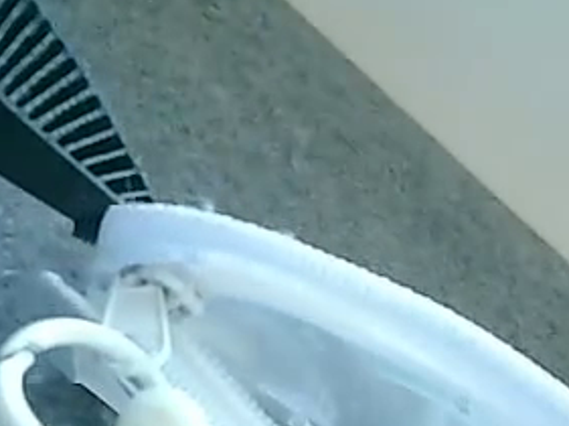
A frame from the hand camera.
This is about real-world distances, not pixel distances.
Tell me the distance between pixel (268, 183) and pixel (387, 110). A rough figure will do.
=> 0.13 m
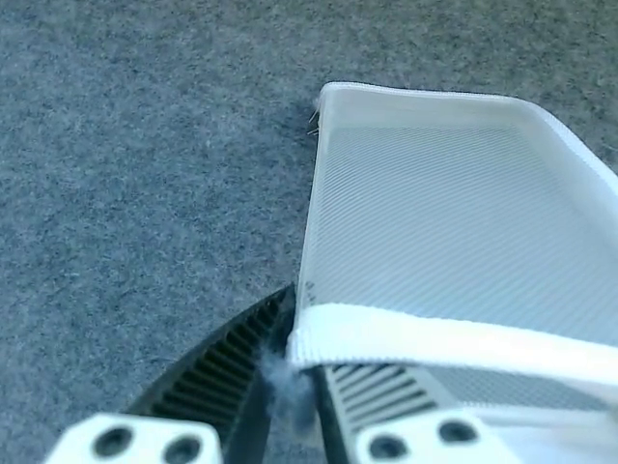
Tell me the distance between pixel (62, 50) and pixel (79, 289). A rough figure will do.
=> 0.16 m
